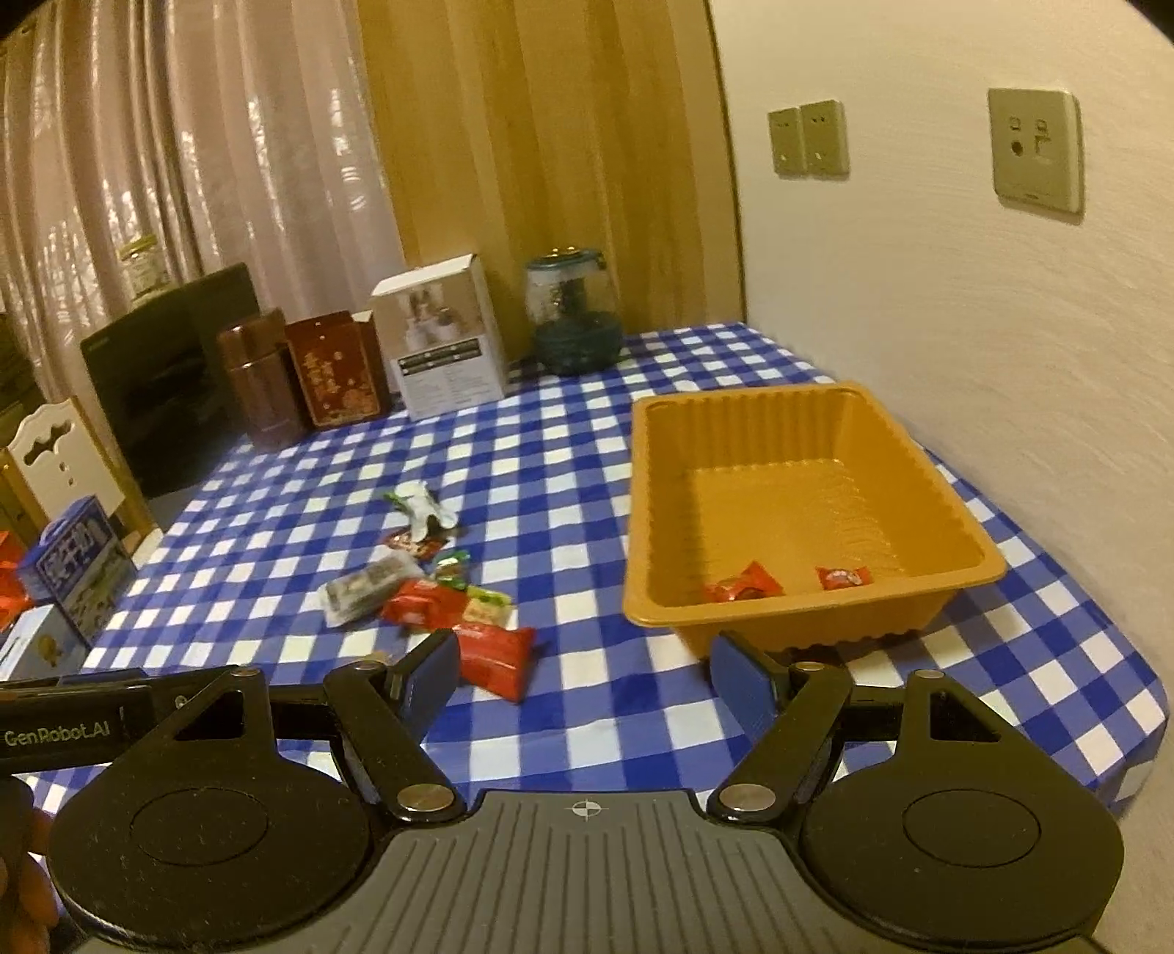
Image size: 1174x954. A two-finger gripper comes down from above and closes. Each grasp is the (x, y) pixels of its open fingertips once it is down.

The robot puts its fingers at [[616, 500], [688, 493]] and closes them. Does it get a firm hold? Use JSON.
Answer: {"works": true}

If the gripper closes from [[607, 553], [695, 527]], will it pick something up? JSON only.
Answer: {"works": true}

